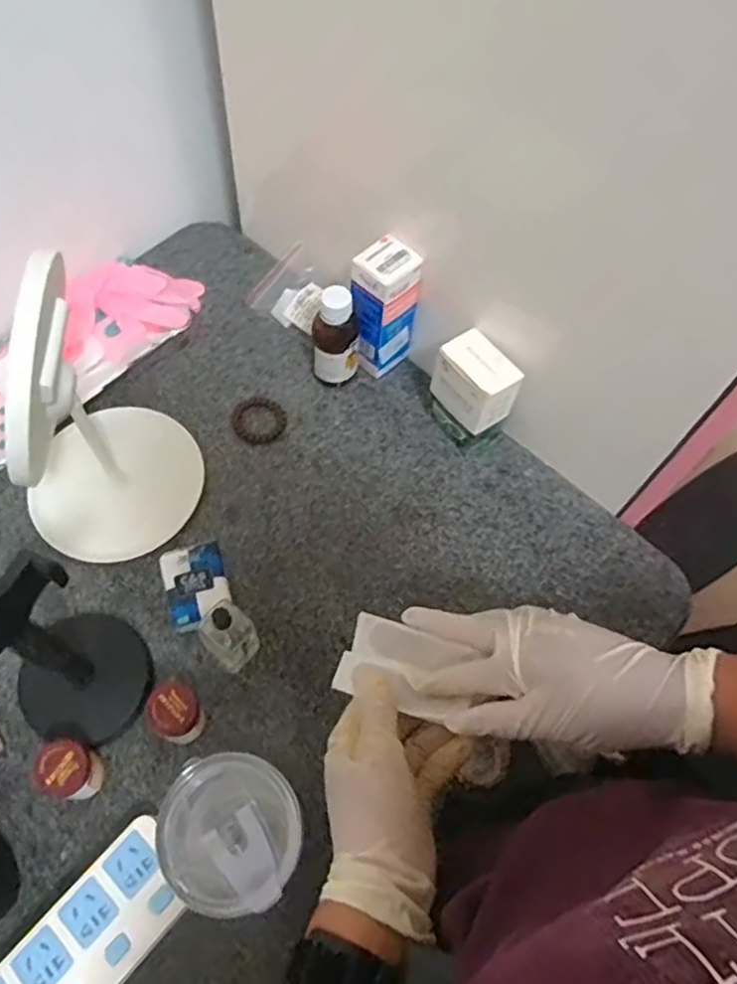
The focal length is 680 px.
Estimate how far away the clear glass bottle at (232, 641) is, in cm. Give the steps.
Opposite edges: (205, 614), (253, 659)
True size ≈ 5.3 cm
Apparent size = √((253 - 205)² + (659 - 614)²) = 66 px
Distance from the camera = focal length × true size / apparent size = 680 × 5.3 / 66 = 54.6 cm
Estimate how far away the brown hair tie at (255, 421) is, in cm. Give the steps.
Opposite edges: (230, 421), (287, 421)
True size ≈ 6.0 cm
Apparent size = 287 - 230 = 57 px
Distance from the camera = focal length × true size / apparent size = 680 × 6.0 / 57 = 71.6 cm
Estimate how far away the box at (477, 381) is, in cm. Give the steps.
Opposite edges: (440, 346), (509, 414)
True size ≈ 8.9 cm
Apparent size = √((509 - 440)² + (414 - 346)²) = 97 px
Distance from the camera = focal length × true size / apparent size = 680 × 8.9 / 97 = 62.4 cm
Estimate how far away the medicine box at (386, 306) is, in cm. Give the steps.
Opposite edges: (390, 235), (373, 377)
True size ≈ 14.1 cm
Apparent size = √((390 - 373)² + (377 - 235)²) = 143 px
Distance from the camera = focal length × true size / apparent size = 680 × 14.1 / 143 = 67.0 cm
